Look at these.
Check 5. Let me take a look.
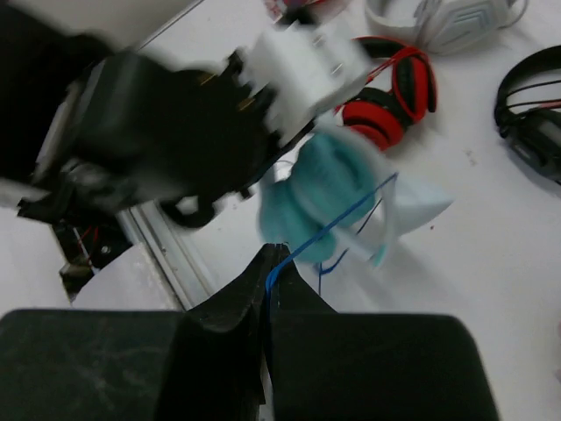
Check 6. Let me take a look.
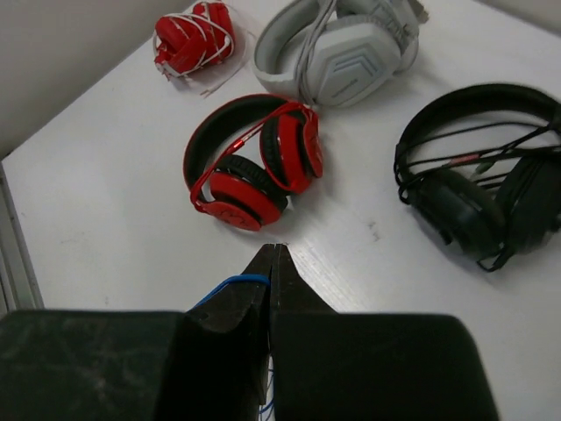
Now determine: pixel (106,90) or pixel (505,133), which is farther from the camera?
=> pixel (106,90)
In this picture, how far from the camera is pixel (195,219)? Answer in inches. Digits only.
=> 17.2
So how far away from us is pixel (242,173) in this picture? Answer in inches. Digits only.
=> 13.4
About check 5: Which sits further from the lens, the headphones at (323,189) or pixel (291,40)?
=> headphones at (323,189)
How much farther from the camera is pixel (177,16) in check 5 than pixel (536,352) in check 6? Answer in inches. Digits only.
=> 15.0
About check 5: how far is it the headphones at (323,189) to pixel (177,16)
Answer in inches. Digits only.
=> 22.3
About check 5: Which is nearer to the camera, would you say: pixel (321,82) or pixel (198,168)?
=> pixel (198,168)
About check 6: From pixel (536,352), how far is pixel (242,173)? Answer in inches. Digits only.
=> 11.8
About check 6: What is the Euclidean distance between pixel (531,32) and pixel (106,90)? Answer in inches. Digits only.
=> 25.3
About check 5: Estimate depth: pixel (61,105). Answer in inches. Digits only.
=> 6.8
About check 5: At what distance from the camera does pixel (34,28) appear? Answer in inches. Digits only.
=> 6.2
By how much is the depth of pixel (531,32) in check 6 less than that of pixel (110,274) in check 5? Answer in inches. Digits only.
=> 4.9
